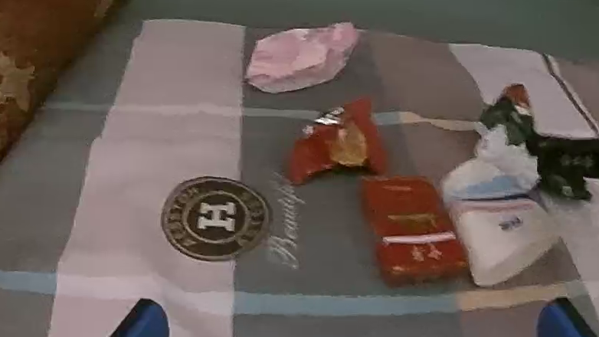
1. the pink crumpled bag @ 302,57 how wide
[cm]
My estimate is 6.3 cm.
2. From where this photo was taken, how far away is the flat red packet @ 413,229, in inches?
Roughly 13.4 in.
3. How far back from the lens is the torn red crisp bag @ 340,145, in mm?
Roughly 392 mm from the viewpoint.
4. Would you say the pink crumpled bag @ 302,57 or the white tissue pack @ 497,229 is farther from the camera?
It would be the pink crumpled bag.
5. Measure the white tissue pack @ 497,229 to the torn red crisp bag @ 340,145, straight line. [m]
Around 0.146 m.
